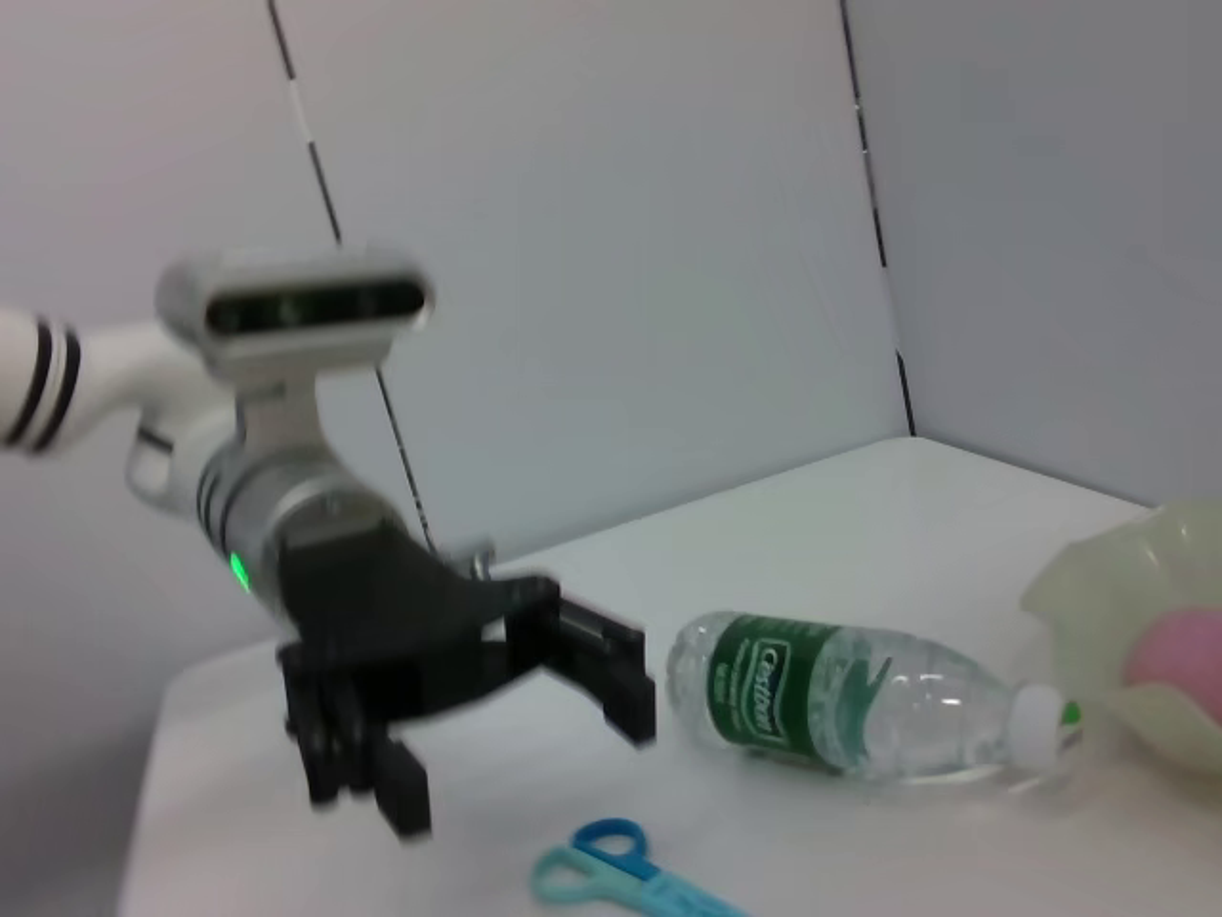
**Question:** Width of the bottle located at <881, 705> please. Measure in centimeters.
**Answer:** Looks like 6.0cm.

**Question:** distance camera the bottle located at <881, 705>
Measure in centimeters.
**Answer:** It's roughly 47.2cm from the lens.

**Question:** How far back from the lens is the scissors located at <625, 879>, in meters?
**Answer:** It's about 0.459m away.

